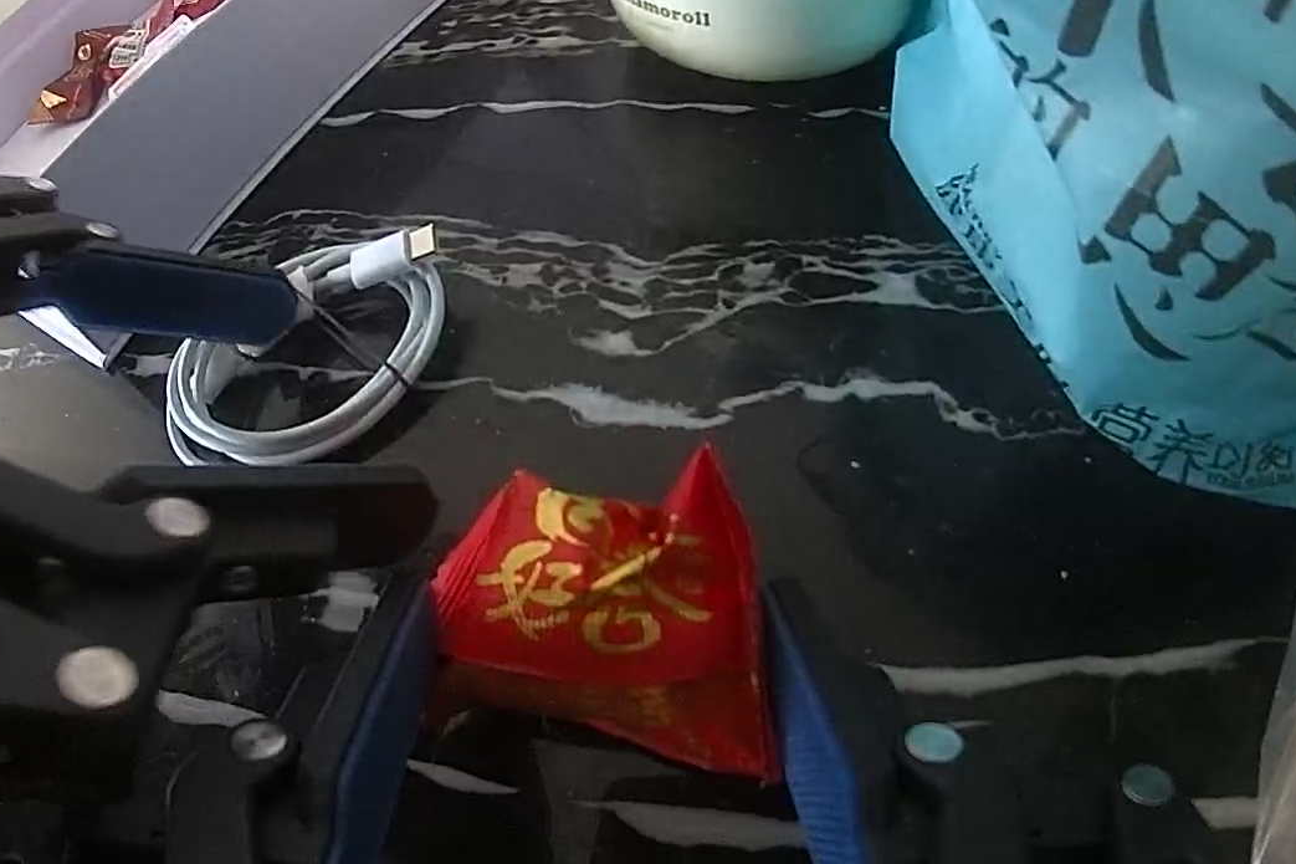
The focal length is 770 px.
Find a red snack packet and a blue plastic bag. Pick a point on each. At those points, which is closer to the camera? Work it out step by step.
Red snack packet: pixel (613, 617), depth ≈ 9.7 cm
Blue plastic bag: pixel (1193, 101), depth ≈ 6.5 cm
Comparison: 6.5 < 9.7
Closer to the camera: blue plastic bag
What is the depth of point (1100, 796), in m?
0.063
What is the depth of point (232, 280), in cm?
15.1
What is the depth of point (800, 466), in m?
0.145
